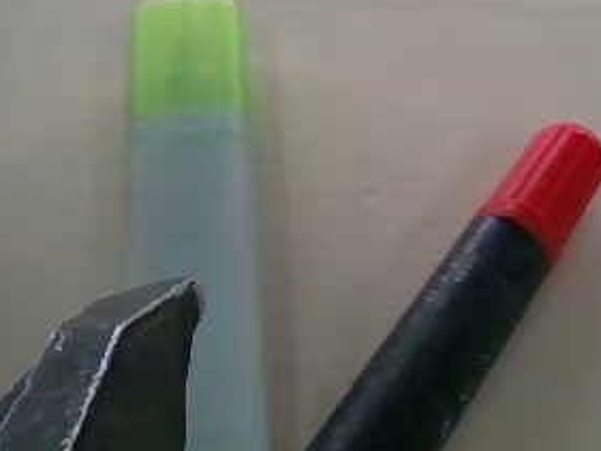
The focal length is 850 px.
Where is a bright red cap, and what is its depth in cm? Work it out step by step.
Location: (550, 187)
Opposite edges: (517, 161), (585, 206)
Span in pixels = √((585 - 517)² + (206 - 161)²) = 82 px
Actual span ≈ 1.5 cm
Depth = focal length · actual span / span in pixels = 850 · 1.5 / 82 = 15.5 cm
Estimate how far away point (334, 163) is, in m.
0.165
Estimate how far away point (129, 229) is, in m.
0.154
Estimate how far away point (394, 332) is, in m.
0.145
